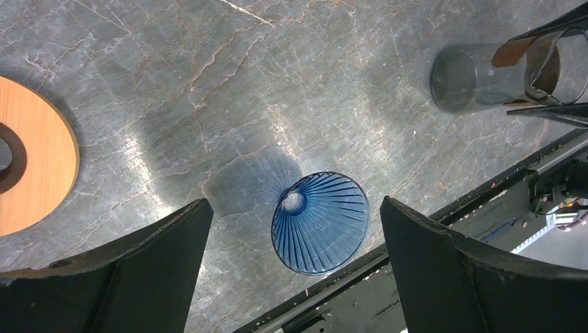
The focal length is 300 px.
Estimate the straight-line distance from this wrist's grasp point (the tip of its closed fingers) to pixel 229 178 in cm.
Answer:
17.0

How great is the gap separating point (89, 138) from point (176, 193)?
3.38 inches

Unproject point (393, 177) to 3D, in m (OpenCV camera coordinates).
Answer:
(0.122, 0.014, 0.387)

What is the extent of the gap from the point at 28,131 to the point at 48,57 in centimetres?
6.2

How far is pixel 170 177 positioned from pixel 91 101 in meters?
0.090

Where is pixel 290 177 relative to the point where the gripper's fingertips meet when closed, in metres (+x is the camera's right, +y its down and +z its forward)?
(-0.008, -0.007, 0.181)

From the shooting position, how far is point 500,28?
0.418 m

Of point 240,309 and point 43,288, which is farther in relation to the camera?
point 240,309

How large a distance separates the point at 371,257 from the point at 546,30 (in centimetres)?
31.8

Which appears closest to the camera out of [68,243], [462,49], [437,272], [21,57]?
[437,272]

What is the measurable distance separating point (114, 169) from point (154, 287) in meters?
0.213

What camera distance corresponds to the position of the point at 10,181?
21.7cm

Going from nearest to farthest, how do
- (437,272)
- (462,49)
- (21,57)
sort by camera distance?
(437,272) < (21,57) < (462,49)

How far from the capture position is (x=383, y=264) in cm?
40.6

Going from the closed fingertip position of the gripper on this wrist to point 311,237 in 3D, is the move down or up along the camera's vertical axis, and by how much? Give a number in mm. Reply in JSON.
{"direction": "down", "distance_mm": 54}

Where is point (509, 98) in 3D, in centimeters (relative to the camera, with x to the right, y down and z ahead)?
(23.5, -7.6, 32.9)

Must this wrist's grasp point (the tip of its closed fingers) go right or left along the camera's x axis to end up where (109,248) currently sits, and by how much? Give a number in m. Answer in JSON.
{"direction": "left", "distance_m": 0.053}

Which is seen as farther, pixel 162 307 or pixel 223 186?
pixel 223 186

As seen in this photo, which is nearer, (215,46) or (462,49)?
(215,46)

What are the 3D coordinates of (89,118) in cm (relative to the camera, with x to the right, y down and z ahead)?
(-17.6, -4.1, 25.0)

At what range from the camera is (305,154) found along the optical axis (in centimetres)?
33.3

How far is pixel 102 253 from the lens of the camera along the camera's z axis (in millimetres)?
81

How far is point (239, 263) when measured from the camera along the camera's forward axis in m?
0.323

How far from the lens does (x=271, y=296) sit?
345 millimetres

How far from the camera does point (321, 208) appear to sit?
324 millimetres

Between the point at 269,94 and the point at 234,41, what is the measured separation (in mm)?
60

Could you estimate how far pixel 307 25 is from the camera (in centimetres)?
31.0
